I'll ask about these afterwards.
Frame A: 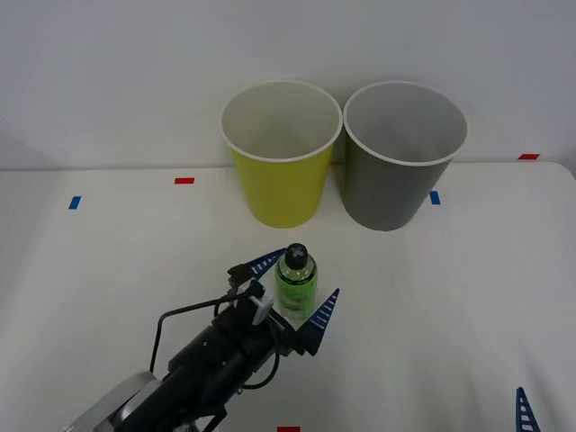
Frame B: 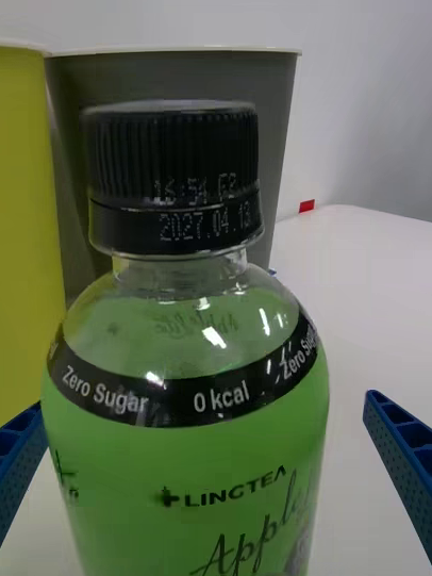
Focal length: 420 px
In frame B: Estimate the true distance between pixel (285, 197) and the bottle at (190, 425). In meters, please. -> Roughly 0.615 m in a straight line.
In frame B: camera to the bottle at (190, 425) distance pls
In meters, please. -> 0.091 m, roughly.
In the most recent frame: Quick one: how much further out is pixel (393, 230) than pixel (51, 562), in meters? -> It's 0.433 m farther away.
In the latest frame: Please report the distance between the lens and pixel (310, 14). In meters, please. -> 0.557 m from the camera.
